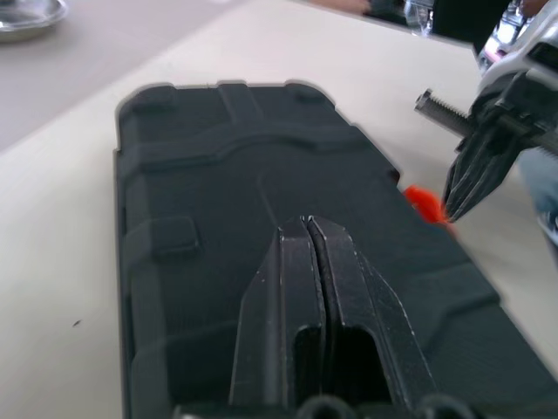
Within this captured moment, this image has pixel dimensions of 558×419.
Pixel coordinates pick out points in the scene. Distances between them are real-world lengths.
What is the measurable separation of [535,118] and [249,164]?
0.17 meters

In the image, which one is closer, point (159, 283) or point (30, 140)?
point (159, 283)

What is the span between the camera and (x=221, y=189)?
16.4cm

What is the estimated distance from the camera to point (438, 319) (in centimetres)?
12.7

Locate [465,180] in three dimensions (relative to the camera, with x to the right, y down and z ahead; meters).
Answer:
(0.117, -0.019, 0.216)

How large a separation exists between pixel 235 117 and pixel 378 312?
0.554 feet

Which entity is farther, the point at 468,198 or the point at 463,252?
the point at 468,198

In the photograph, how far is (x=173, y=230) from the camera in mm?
141

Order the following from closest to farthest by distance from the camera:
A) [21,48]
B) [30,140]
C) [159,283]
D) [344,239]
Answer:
[344,239] → [159,283] → [30,140] → [21,48]

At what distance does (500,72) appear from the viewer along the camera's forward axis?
229 millimetres

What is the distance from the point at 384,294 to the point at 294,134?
0.15 m

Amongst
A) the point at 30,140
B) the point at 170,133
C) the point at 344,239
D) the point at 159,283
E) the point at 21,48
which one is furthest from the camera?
the point at 21,48

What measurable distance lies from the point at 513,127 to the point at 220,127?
6.97 inches

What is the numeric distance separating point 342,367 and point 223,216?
101 millimetres

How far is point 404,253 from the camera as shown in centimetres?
14.5

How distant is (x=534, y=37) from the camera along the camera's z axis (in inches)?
8.74

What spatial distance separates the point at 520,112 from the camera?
0.20m

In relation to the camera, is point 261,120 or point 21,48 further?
point 21,48

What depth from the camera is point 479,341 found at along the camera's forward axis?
125 millimetres

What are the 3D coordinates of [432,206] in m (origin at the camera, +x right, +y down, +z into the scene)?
(0.095, -0.003, 0.211)

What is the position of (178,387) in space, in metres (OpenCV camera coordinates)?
(-0.030, 0.052, 0.100)

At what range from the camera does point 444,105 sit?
0.25m

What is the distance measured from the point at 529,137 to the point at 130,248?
23.0 centimetres
